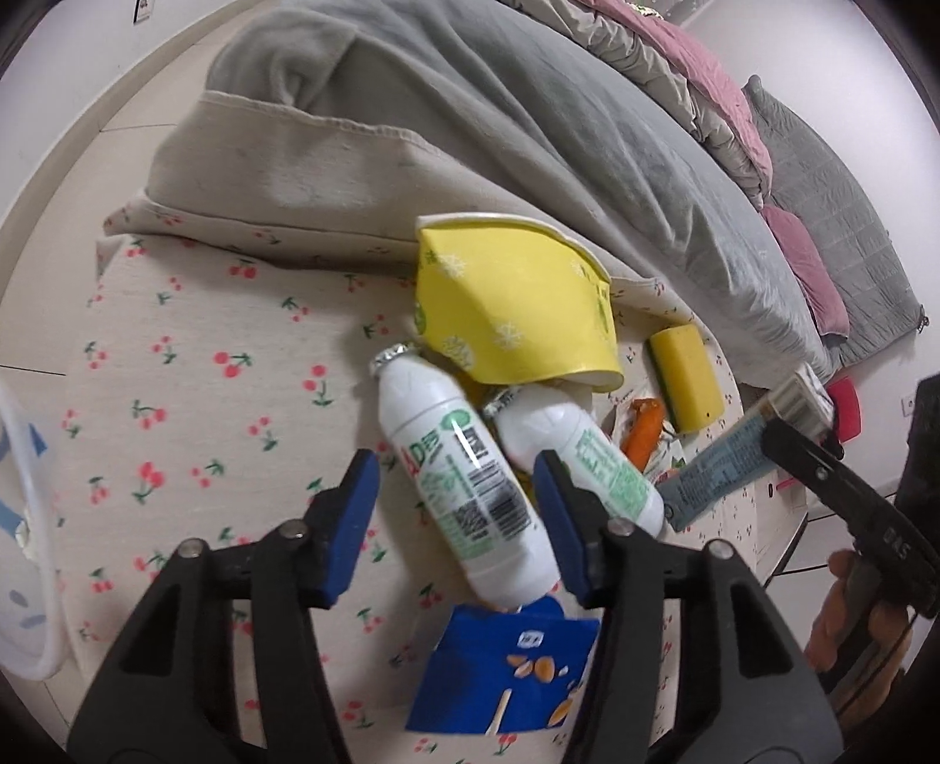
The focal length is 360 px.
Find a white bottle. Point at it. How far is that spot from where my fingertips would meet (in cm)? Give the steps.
Where the fingertips would meet: at (454, 464), depth ≈ 13.1 cm
White bottle: at (474, 497), depth ≈ 12.0 cm
Ahead = object depth − fingertip depth = 12.0 − 13.1 = -1.1 cm
Right of the fingertips ≈ 0.7 cm
Down from the fingertips ≈ 0.9 cm
Total distance = √(ahead² + right² + down²) = √((-1.1)² + 0.7² + 0.9²) = 1.6 cm
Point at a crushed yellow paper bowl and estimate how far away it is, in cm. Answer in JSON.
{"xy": [514, 301], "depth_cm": 13.1}
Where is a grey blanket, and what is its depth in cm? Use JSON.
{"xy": [507, 96], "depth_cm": 12.8}
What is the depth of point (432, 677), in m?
0.106
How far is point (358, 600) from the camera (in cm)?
12.4
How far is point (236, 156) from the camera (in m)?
0.103
